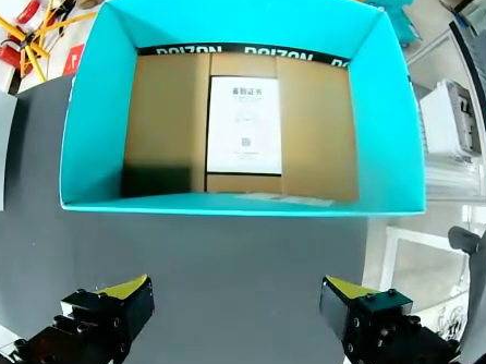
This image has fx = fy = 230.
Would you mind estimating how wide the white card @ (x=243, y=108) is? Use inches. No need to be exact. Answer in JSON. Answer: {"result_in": 4}
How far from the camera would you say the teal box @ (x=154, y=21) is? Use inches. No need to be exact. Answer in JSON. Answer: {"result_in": 10}
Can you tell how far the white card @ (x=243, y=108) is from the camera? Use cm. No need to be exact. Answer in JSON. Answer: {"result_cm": 35}
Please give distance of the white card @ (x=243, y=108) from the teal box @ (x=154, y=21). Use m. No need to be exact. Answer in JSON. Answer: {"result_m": 0.21}
